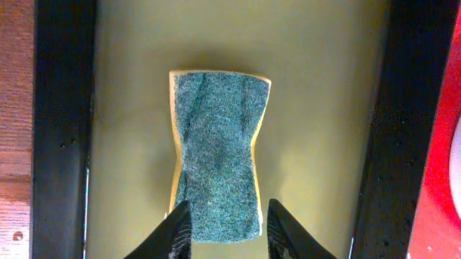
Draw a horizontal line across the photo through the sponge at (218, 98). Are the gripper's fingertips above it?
No.

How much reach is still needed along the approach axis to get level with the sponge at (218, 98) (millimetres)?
43 millimetres along the approach axis.

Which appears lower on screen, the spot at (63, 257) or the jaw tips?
The spot at (63, 257) is lower in the photo.

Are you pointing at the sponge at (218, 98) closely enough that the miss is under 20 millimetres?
no

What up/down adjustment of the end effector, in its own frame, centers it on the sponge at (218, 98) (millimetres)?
Move 34 millimetres up.

